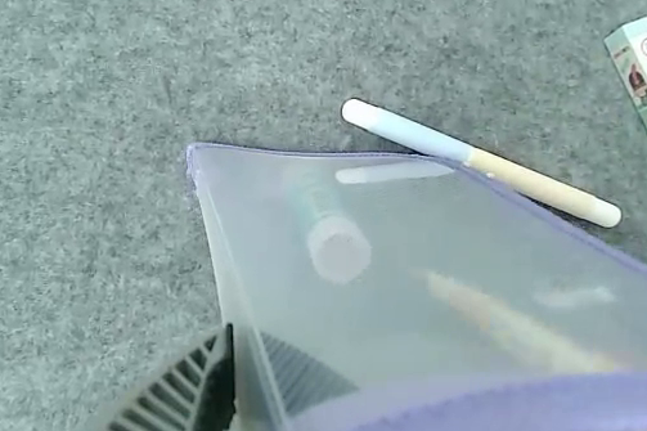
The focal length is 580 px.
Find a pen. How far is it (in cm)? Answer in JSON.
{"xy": [382, 122], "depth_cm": 27.6}
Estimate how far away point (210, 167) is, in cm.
25.8
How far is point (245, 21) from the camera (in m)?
0.28
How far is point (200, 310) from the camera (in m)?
0.26
